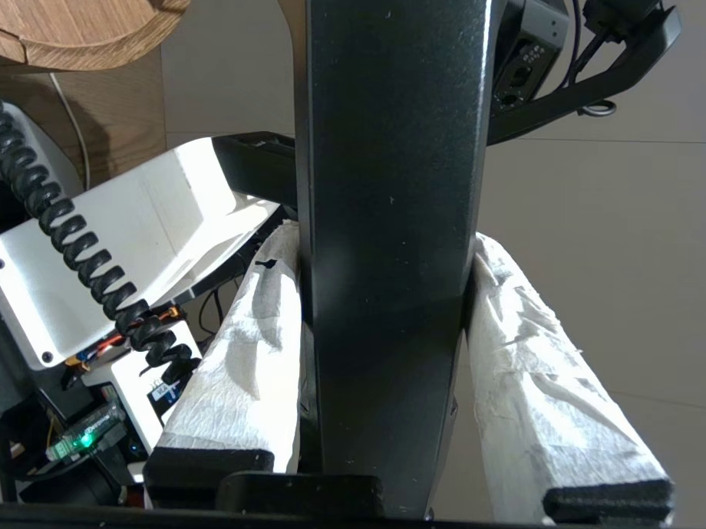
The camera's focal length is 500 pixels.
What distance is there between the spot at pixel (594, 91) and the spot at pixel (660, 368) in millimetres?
902

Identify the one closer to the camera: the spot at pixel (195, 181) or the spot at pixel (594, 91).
spot at pixel (594, 91)

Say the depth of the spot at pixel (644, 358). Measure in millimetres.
1005

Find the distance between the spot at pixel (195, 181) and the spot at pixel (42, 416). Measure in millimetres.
336

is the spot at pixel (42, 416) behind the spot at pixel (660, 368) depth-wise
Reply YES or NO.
NO

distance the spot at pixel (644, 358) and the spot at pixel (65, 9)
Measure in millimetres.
1087

